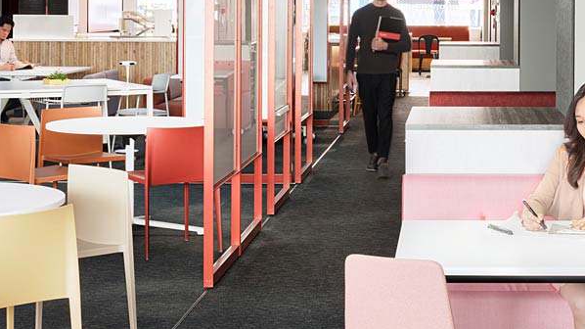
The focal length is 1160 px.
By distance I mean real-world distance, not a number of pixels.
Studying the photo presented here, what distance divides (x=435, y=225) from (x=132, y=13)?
12970 millimetres

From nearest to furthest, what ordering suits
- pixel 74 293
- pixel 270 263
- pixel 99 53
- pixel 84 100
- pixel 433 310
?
pixel 433 310, pixel 74 293, pixel 270 263, pixel 84 100, pixel 99 53

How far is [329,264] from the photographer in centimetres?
688

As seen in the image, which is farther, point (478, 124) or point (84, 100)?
point (84, 100)

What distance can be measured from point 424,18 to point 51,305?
27328mm

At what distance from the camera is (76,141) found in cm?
780

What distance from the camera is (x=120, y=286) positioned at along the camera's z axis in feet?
20.5

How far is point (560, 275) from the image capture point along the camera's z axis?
11.2 feet

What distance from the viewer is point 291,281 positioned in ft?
21.1

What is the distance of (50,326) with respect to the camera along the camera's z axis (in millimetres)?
5435

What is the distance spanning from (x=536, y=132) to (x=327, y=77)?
31.2 ft

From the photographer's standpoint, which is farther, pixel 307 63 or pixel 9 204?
pixel 307 63

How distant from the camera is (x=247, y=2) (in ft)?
23.5

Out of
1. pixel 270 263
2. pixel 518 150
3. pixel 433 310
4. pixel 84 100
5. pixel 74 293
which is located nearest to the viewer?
pixel 433 310

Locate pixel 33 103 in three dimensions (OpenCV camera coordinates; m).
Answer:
(-3.20, -0.75, 14.14)

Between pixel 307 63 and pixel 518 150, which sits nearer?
pixel 518 150

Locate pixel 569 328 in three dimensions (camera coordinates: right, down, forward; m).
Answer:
(1.03, 0.61, 4.43)

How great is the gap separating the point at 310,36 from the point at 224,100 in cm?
431

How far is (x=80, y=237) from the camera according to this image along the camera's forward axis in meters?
5.02

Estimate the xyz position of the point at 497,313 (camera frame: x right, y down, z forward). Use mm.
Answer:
(771, 561, 4451)

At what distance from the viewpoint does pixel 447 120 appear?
232 inches

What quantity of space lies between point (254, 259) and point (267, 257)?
0.12 m

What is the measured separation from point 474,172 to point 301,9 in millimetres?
4385
